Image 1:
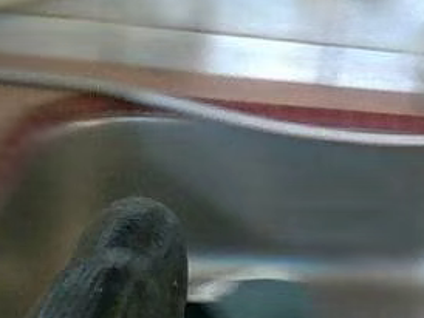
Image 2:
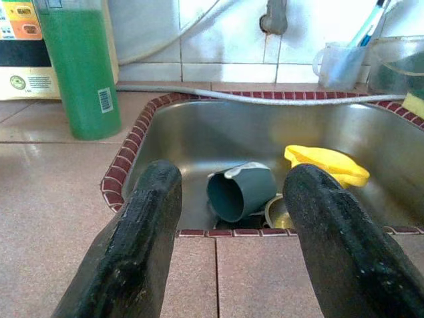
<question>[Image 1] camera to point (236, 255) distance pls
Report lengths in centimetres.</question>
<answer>about 53.8 cm</answer>
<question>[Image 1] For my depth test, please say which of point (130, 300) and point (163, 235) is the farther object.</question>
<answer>point (163, 235)</answer>
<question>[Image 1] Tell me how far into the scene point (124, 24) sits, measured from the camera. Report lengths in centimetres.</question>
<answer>about 55.8 cm</answer>
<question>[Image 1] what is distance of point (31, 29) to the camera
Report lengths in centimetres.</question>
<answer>about 55.9 cm</answer>
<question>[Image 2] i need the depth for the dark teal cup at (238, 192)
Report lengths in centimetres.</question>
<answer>about 41.7 cm</answer>
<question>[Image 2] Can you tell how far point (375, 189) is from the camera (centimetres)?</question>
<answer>about 46.3 cm</answer>
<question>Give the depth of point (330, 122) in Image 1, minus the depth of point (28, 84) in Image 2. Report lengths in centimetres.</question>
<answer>13.4 cm</answer>
